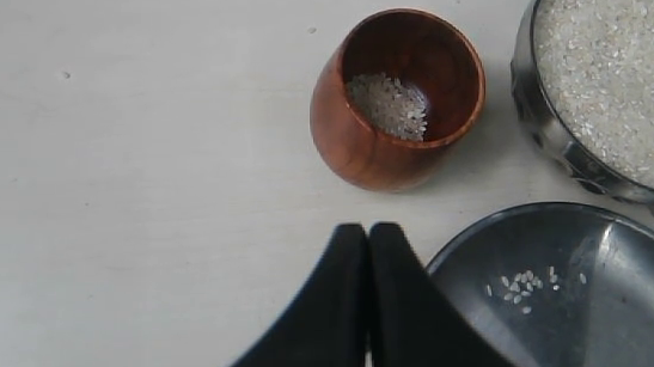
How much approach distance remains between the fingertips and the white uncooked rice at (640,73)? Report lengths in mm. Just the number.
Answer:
190
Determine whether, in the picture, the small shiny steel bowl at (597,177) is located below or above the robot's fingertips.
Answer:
above
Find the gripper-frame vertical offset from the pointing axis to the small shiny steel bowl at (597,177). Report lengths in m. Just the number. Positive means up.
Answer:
-0.053
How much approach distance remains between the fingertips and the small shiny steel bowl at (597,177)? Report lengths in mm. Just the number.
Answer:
146
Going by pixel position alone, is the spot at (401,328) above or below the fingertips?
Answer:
below
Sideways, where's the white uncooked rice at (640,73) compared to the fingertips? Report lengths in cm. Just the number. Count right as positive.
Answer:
+14.1
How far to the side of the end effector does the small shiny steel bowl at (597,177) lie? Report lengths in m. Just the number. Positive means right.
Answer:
+0.108
